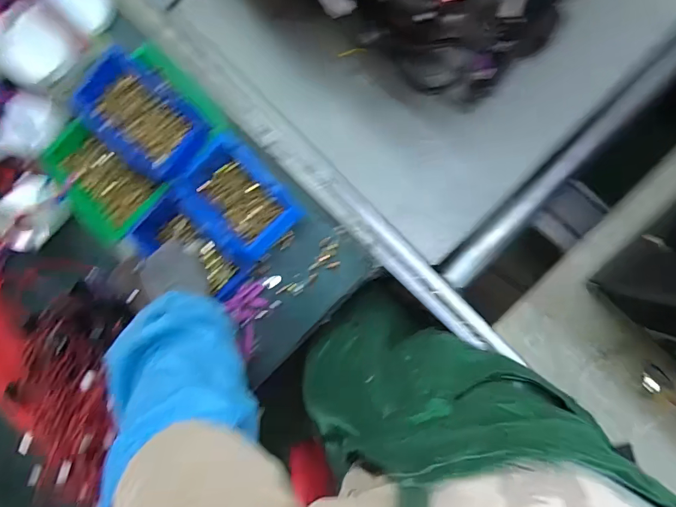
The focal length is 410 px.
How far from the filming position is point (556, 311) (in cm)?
55.8

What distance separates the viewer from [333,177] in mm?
649

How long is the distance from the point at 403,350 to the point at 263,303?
22.3cm

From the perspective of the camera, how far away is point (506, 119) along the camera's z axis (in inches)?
22.90

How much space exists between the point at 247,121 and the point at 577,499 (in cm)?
62.6

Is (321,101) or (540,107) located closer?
(540,107)

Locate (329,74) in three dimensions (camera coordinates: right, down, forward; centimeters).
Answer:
(-1.2, -27.5, 63.5)

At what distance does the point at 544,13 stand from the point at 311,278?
1.596 ft

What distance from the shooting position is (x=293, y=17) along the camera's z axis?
2.107 feet

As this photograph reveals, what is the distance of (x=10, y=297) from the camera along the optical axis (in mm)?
757

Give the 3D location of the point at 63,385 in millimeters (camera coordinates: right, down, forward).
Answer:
(-417, 202, 650)

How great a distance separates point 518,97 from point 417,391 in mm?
428

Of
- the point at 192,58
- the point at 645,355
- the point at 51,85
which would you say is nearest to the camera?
the point at 645,355

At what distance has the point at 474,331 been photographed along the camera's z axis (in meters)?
0.597

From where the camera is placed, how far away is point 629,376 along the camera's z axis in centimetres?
54.6

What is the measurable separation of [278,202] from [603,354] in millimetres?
509

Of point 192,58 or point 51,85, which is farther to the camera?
point 192,58

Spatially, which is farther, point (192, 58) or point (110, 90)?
point (192, 58)

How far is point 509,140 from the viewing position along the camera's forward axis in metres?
0.586

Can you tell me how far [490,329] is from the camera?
60.1 centimetres

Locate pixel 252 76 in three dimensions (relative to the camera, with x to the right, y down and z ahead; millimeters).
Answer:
(-135, -283, 667)

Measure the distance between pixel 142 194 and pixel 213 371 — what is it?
389mm

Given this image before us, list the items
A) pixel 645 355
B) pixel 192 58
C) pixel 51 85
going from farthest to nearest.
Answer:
pixel 192 58 → pixel 51 85 → pixel 645 355
